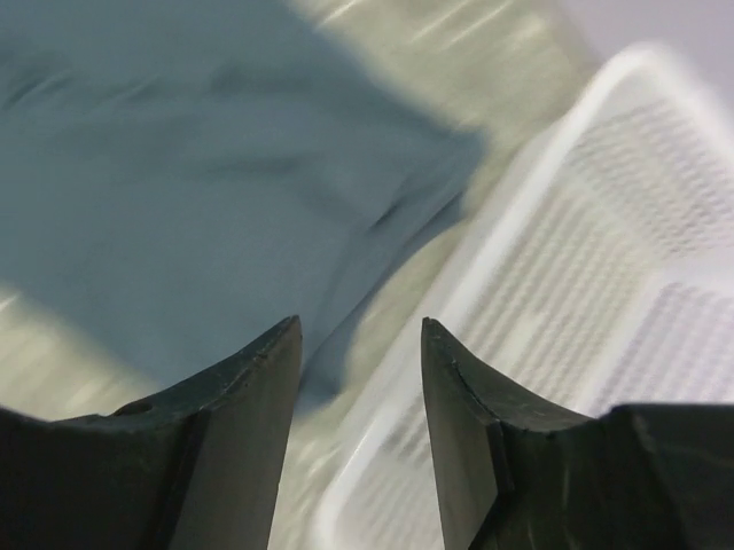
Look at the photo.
nearer the camera, the point at (249, 508) or the point at (405, 304): the point at (249, 508)
closer to viewer the point at (120, 240) vs the point at (359, 188): the point at (120, 240)
farther object (the point at (428, 463) | the point at (234, 187)): the point at (428, 463)
distance camera to the point at (207, 234): 289 mm
real distance the point at (428, 463) to the point at (207, 234): 249 mm
the point at (359, 188) / the point at (120, 240) distance: 155 mm
